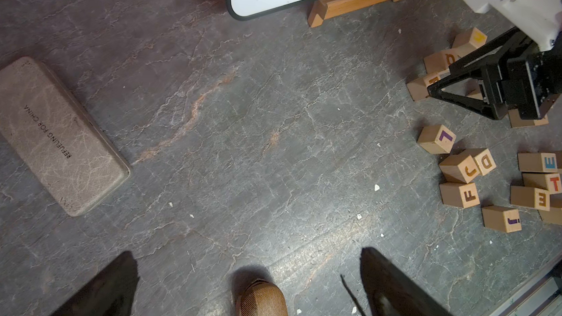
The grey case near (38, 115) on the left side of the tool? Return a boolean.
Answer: True
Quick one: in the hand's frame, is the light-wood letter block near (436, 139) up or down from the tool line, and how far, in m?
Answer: Down: 0.070 m.
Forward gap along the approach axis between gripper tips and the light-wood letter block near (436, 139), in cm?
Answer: 22.6 cm.
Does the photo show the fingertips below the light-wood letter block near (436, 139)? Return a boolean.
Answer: True.
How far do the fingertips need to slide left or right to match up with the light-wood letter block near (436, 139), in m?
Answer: Right: 0.272 m.
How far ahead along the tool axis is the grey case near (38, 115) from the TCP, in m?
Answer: 0.155 m.
